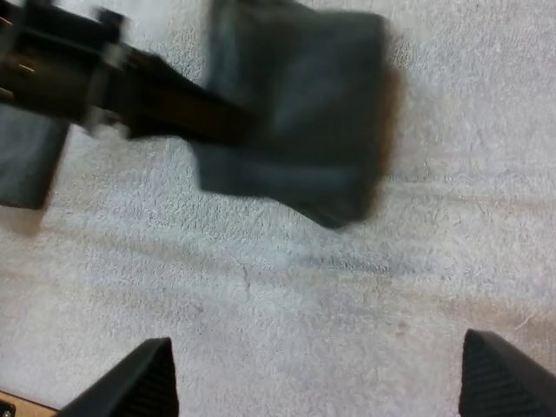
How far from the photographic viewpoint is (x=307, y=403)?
367 mm

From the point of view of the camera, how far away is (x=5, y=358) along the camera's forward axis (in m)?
0.506

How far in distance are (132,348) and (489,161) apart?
0.314 meters

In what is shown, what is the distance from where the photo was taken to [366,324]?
36.1 cm

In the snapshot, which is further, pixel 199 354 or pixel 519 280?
pixel 199 354

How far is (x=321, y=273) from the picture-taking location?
383 millimetres

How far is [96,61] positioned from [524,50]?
0.886 feet

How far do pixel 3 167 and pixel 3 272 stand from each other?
4.14 inches

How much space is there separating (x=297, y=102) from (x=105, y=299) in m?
0.240

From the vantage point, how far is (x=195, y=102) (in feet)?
1.087

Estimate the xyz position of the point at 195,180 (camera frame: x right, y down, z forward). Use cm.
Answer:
(-7.5, -3.1, 45.1)

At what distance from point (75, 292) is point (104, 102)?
0.254 m

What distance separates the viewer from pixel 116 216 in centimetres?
48.2

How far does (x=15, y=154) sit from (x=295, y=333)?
0.349 meters

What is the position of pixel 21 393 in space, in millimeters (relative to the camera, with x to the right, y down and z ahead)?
(-241, 163, 488)

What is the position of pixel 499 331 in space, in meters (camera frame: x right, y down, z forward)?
(0.131, 0.070, 0.325)

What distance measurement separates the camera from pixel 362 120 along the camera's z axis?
38.5 centimetres

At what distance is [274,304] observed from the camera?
394 mm

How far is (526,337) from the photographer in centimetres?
31.8

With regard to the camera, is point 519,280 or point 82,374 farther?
point 82,374
